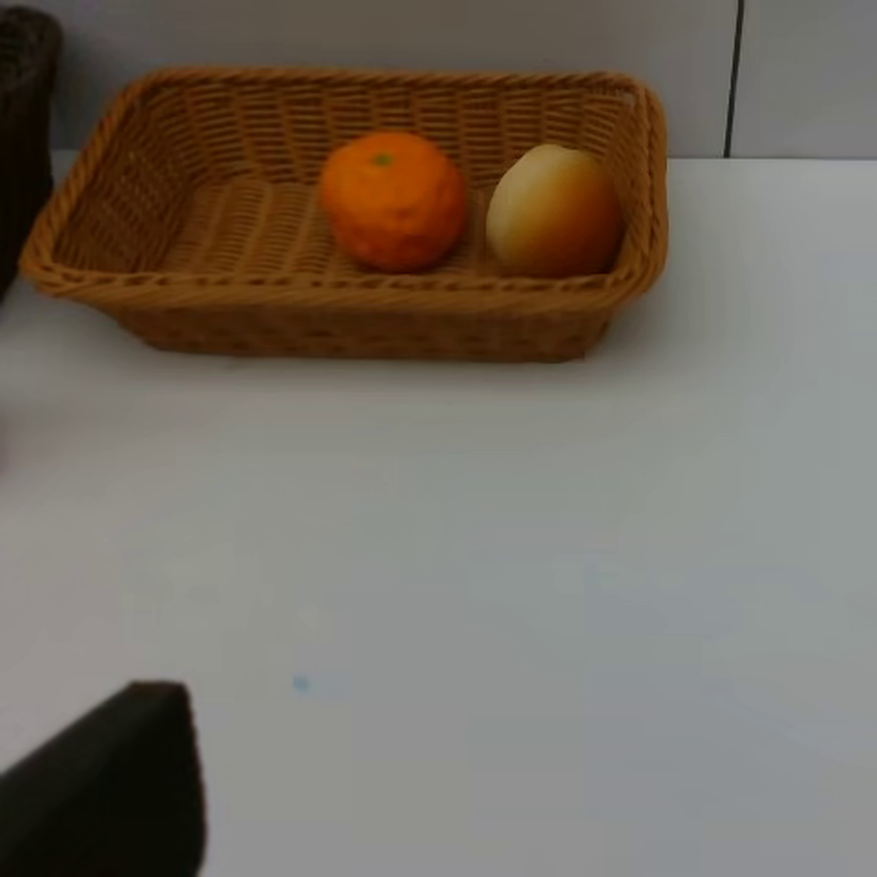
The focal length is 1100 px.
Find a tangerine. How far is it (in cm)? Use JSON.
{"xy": [393, 200], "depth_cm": 55.6}
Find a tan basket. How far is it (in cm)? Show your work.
Position in the image: (349, 327)
Edge pixels: (43, 208), (668, 220)
Span in pixels = √((668 − 43)² + (220 − 208)²) = 625 px
Actual span ≈ 30.2 cm
Depth = focal length × actual span / span in pixels = 1100 × 30.2 / 625 = 53.2 cm
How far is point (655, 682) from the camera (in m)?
0.430
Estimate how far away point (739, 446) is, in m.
0.517
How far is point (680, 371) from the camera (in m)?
0.554
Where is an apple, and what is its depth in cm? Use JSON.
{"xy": [552, 209], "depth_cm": 52.5}
